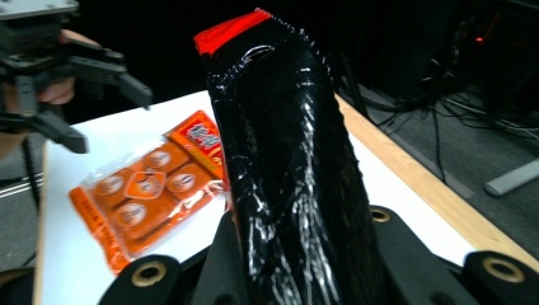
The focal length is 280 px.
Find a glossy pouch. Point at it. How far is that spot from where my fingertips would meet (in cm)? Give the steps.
Where the fingertips would meet: at (290, 168), depth ≈ 11.2 cm
Glossy pouch: at (298, 195), depth ≈ 5.7 cm
Ahead = object depth - fingertip depth = 5.7 - 11.2 = -5.5 cm
Right of the fingertips ≈ -0.3 cm
Down from the fingertips ≈ 0.2 cm
Straight-line distance = sqrt(ahead^2 + right^2 + down^2) = sqrt((-5.5)^2 + (-0.3)^2 + 0.2^2) = 5.5 cm
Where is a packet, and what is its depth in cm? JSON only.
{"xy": [143, 193], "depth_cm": 39.5}
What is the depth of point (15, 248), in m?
1.050
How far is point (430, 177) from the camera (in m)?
0.460
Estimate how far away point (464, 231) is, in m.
0.387
